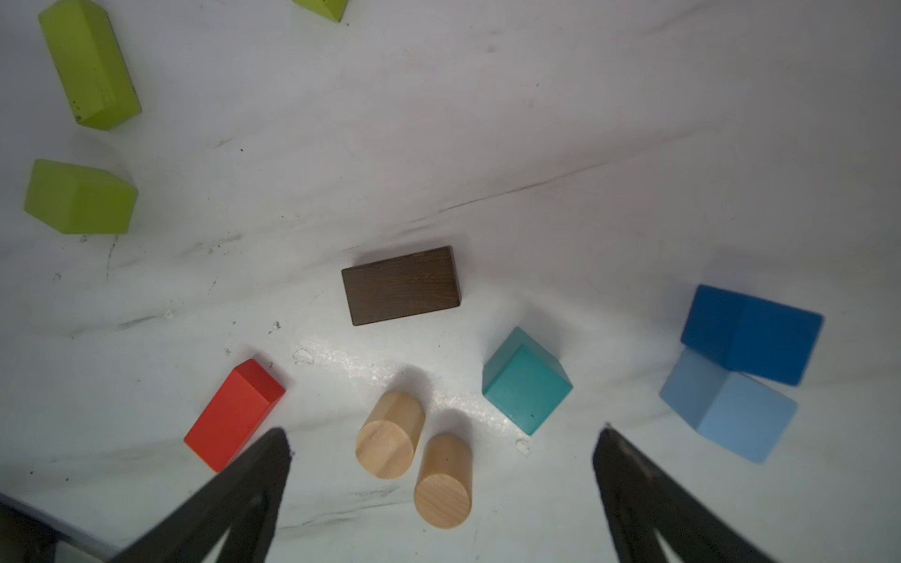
The vertical direction in the picture that takes the dark brown block located at 400,285 to the teal cube located at 526,381 is down.
The red block located at 233,414 and the light blue cube located at 728,407 differ in distance from the gripper's fingertips, and the farther object is the red block.
Horizontally, the gripper falls on this side of the dark brown block located at 400,285 in the photo: right
Which way the teal cube located at 526,381 moves to reach the red block located at 233,414, left or right in the image: left.
